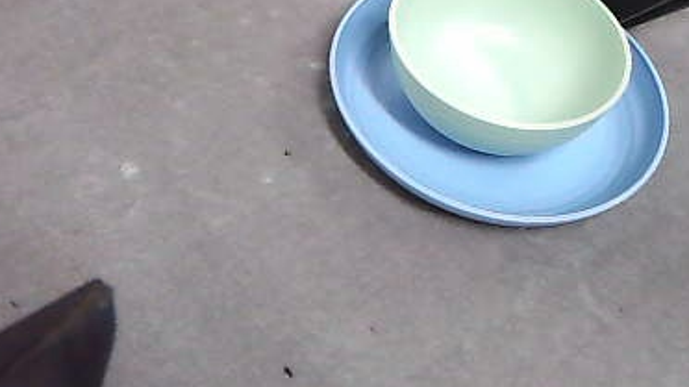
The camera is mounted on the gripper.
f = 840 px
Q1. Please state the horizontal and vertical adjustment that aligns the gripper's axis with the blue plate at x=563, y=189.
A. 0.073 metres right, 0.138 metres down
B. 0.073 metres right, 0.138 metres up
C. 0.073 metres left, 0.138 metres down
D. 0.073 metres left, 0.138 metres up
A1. A

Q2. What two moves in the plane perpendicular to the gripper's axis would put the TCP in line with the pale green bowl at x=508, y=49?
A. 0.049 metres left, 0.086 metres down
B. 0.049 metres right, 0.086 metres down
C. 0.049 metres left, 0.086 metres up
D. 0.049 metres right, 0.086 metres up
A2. B

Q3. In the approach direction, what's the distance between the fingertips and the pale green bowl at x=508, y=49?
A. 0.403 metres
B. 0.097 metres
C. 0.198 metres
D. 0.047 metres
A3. A

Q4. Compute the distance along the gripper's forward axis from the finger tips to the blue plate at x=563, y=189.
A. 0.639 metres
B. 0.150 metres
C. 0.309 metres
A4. C

